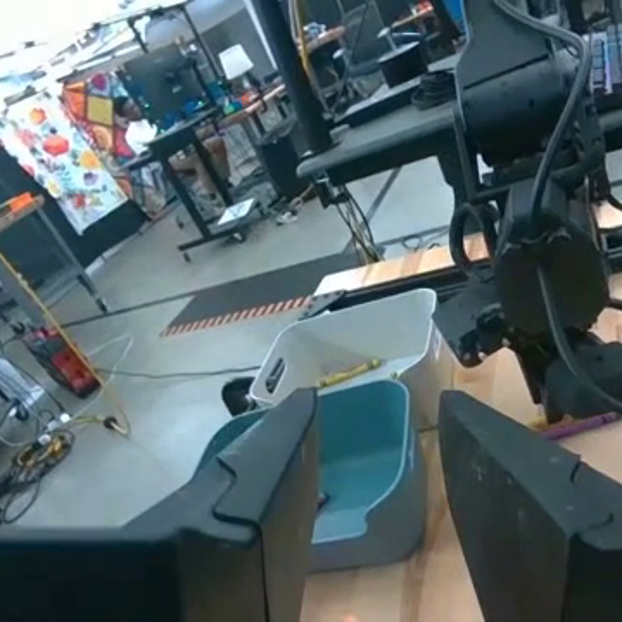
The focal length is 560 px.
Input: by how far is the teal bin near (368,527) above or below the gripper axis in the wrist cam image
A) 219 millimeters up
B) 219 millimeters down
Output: B
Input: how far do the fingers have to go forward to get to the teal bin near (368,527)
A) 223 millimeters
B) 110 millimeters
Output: A
